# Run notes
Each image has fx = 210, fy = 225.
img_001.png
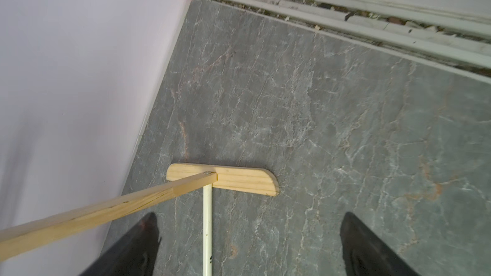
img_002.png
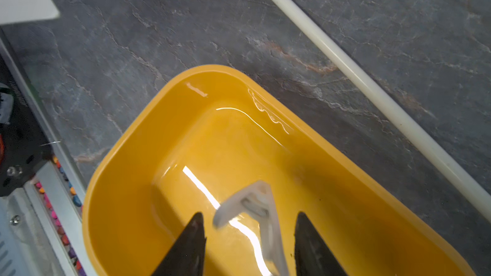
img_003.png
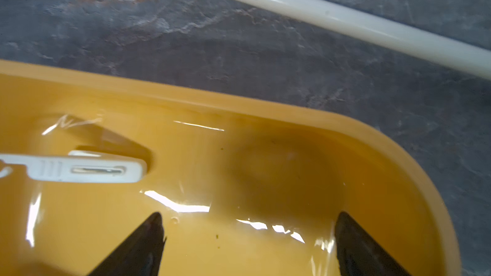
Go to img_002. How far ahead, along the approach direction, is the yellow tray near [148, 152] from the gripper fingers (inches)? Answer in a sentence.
It's 3.5 in.

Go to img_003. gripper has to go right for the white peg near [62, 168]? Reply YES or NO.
NO

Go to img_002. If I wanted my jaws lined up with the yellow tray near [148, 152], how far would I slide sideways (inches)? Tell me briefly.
Maybe 3.6 in left.

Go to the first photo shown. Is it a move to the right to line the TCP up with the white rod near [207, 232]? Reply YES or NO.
NO

